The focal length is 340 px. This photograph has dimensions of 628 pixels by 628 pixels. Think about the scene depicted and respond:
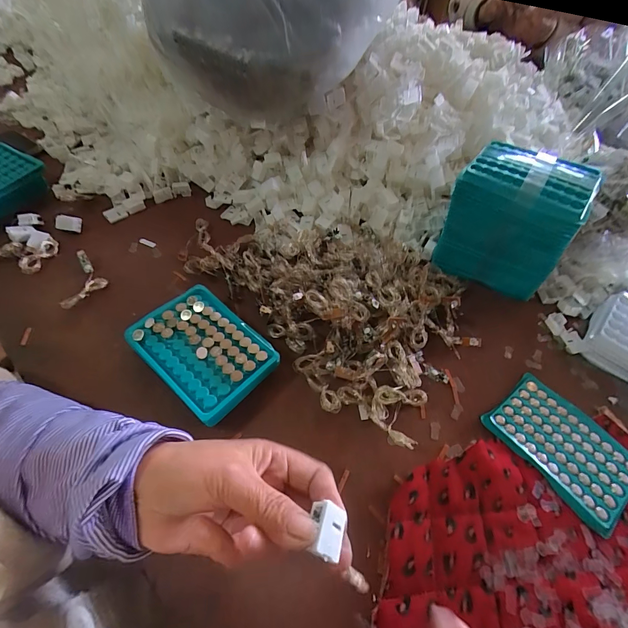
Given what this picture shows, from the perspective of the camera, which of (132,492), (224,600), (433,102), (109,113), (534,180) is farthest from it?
(109,113)

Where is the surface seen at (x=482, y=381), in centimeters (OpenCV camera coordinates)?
(19.0, 7.6, 38.8)

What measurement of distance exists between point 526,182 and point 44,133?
0.749 metres

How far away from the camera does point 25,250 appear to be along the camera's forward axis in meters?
0.434

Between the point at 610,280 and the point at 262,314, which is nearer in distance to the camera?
the point at 262,314

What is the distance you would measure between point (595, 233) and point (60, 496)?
0.665 m

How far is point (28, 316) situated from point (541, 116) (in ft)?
2.694

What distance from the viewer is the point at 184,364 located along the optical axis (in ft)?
1.107

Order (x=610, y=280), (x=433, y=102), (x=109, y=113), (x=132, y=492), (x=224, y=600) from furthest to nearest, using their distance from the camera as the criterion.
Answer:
(x=109, y=113) > (x=433, y=102) > (x=610, y=280) > (x=224, y=600) > (x=132, y=492)

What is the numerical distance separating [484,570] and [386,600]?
3.28 inches

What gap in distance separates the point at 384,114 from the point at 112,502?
559 millimetres

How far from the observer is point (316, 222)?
1.607ft

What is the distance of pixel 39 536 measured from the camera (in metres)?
0.233

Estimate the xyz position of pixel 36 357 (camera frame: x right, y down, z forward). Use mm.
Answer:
(-296, 47, 368)

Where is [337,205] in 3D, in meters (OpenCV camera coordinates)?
(0.033, -0.155, 0.494)

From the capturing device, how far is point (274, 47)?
0.433m

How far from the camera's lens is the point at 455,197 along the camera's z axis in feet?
1.360

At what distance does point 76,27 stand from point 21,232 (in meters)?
0.555

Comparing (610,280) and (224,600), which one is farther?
(610,280)

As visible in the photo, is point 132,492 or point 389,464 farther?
point 389,464

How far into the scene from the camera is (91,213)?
0.489m

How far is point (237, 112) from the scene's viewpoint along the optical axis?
0.500 meters

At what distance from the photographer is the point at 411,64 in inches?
21.12
